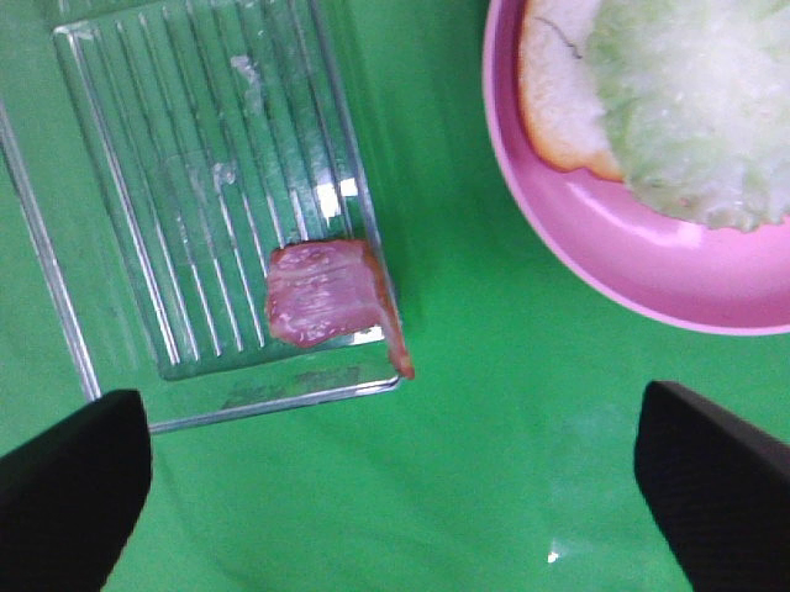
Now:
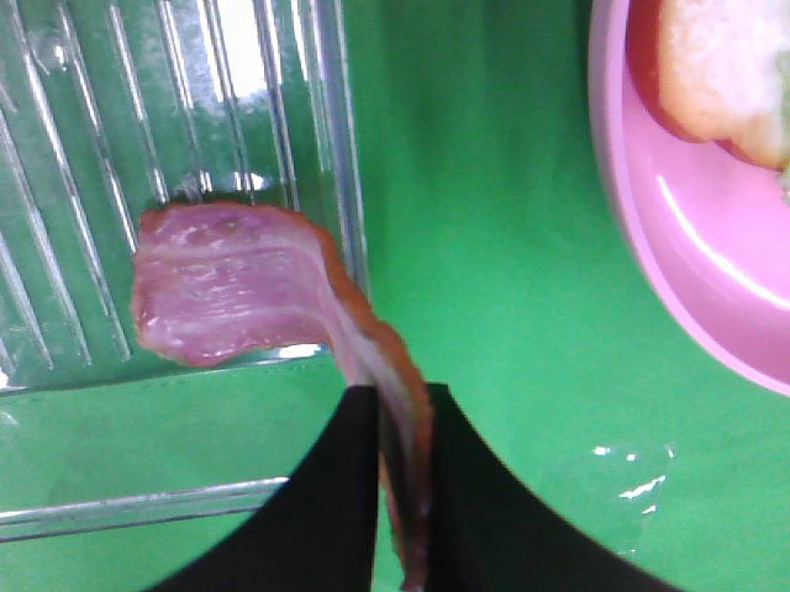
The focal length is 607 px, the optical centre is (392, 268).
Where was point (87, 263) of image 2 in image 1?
[241, 288]
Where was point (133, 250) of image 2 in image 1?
[266, 277]
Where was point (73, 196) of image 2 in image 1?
[235, 249]
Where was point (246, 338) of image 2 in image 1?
[331, 327]
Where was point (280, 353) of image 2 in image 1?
[351, 339]
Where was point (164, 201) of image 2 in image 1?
[282, 246]
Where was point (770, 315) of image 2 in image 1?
[666, 282]
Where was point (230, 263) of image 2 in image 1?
[318, 279]
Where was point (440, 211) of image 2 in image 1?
[438, 238]
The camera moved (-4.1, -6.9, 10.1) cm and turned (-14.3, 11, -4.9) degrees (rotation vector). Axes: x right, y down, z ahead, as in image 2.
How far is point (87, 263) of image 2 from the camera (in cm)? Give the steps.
Match in image 1: (241, 288)
Lens distortion: small
Without the rotation = (241, 288) rotated by (14.3, -11, 4.9) degrees = (108, 110)
Shift in y = 110 - 263 = -153 px
Pixels from centre = 110 - 268 = -158 px
Depth = (focal length · move down - pixels from centre · move ahead) / shift = (607 · (-6.9) - (-158) · 10.1) / (-153) = (-4188.3 - (-1595.8)) / (-153) = -2592.5 / (-153) = 16.9 cm
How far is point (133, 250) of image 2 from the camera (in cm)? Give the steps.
Match in image 1: (266, 277)
Lens distortion: small
Without the rotation = (266, 277) rotated by (14.3, -11, 4.9) degrees = (138, 101)
Shift in y = 101 - 250 = -149 px
Pixels from centre = 101 - 268 = -167 px
Depth = (focal length · move down - pixels from centre · move ahead) / shift = (607 · (-6.9) - (-167) · 10.1) / (-149) = (-4188.3 - (-1686.7)) / (-149) = -2501.6 / (-149) = 16.8 cm
